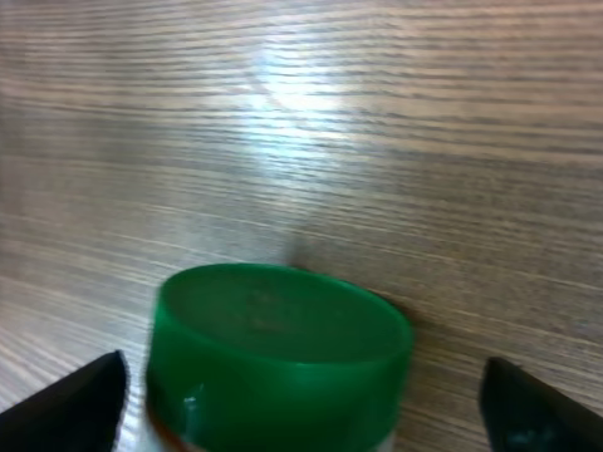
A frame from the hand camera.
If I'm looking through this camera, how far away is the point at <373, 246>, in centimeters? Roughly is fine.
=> approximately 13 cm
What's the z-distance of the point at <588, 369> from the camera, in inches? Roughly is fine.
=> approximately 4 in
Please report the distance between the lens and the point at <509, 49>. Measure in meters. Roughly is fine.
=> approximately 0.11 m
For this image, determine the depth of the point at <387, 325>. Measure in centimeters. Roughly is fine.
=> approximately 11 cm
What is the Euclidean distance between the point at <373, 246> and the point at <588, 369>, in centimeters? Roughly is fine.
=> approximately 7 cm
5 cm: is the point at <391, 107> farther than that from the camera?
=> yes
